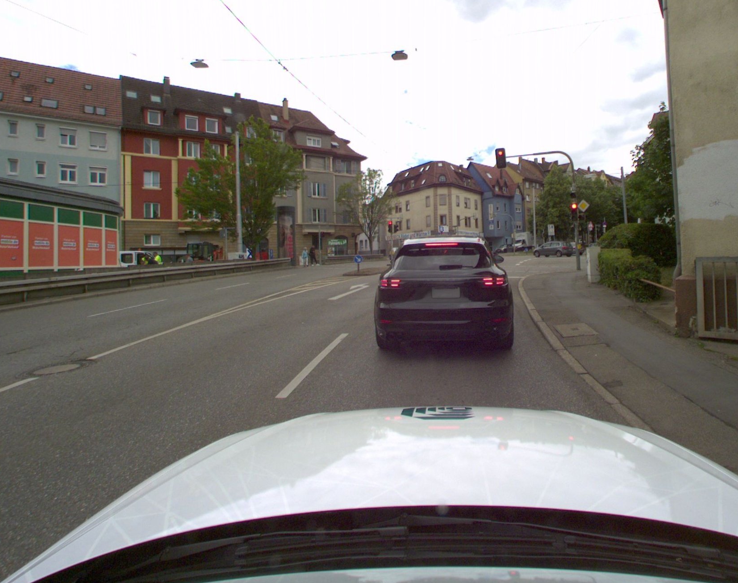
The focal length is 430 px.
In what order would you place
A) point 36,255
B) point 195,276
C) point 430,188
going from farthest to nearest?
1. point 430,188
2. point 195,276
3. point 36,255

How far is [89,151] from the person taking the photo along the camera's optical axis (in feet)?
146

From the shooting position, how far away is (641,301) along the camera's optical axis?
7797 mm

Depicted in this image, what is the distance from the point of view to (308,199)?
54.2 meters

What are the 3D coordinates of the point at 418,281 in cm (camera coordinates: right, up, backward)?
(68, 14, -564)

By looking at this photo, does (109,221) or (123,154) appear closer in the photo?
(109,221)

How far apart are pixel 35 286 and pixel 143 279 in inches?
192

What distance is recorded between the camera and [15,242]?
51.9ft

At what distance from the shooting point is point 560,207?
58767 millimetres

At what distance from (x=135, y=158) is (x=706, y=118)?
50845mm

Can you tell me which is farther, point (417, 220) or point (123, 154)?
point (417, 220)

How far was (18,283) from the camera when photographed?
13643 mm

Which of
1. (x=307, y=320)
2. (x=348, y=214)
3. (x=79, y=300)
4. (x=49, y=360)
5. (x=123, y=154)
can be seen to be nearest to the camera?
(x=49, y=360)

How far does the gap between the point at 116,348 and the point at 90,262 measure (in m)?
13.9

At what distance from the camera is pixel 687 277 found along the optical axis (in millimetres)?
5625

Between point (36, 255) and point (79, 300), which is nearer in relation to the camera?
point (79, 300)

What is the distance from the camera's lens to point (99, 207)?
19.1 metres

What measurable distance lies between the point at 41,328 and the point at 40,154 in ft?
139

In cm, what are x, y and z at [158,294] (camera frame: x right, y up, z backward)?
(-694, 0, -1600)

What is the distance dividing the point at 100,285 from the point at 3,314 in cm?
434

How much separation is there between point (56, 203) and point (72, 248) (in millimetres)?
1757

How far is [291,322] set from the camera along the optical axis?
9044 mm

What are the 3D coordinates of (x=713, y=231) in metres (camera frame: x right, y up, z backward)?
(4.85, 0.81, -5.39)
